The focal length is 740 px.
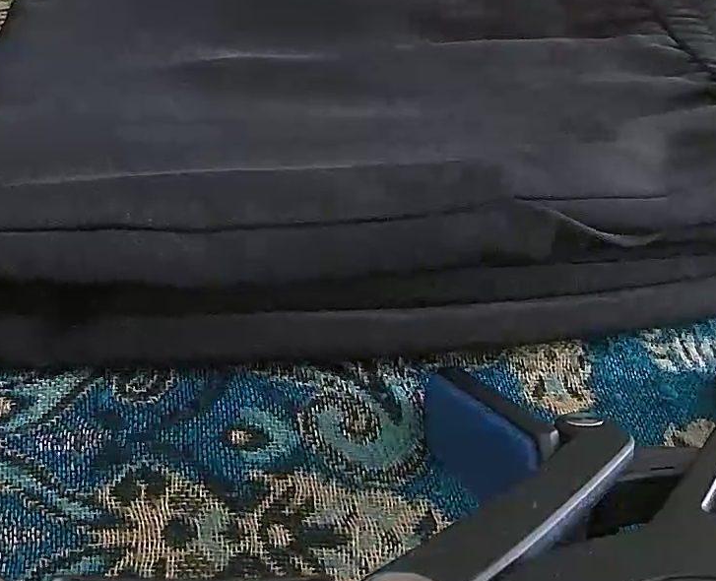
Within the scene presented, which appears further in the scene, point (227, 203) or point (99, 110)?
point (99, 110)

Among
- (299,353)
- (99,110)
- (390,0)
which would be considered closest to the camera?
(299,353)

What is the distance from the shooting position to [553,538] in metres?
0.080

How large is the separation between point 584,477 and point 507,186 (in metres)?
0.087

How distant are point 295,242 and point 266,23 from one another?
13.2 centimetres

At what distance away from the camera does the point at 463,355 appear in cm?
17.1

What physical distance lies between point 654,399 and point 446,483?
0.060m

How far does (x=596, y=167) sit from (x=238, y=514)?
11.8 centimetres

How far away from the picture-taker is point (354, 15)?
0.262 metres

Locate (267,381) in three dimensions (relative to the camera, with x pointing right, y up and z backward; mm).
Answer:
(-19, -20, -157)

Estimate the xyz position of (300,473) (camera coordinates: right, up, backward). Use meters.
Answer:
(-0.010, -0.037, -0.144)

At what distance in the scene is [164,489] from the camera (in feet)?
0.446

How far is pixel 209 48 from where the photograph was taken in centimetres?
22.7

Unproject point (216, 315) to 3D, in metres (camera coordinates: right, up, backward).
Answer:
(-0.030, -0.005, -0.153)

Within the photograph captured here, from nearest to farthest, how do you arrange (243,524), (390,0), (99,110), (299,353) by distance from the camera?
(243,524) < (299,353) < (99,110) < (390,0)

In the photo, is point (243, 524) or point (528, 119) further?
point (528, 119)

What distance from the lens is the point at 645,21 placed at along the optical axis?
0.272m

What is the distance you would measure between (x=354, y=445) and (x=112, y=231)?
2.59 inches

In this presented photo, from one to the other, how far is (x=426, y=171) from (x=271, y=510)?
7.9cm

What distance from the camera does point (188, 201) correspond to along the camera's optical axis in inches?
5.78

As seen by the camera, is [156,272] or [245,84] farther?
[245,84]

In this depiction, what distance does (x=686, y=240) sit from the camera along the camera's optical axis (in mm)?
183

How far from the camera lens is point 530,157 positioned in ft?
0.575
